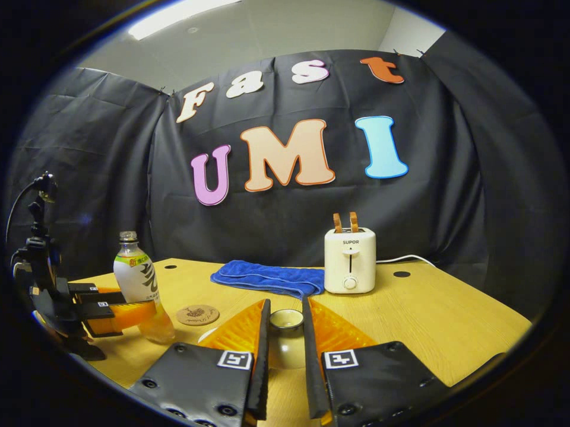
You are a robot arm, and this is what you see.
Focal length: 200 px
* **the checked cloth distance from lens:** Not in the image.
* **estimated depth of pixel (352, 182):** 69 centimetres.
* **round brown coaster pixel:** (196, 314)
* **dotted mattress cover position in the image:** Not visible.
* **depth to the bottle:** 18 centimetres.
